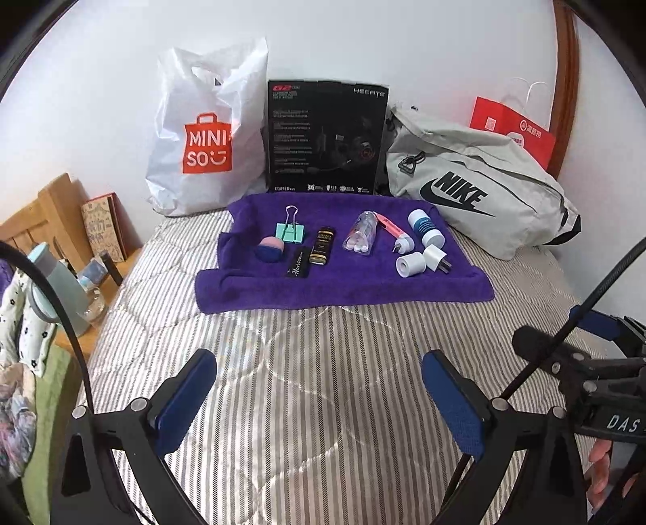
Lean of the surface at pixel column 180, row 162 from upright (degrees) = 14
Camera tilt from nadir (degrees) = 48
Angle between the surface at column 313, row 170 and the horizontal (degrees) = 89
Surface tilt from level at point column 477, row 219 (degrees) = 87
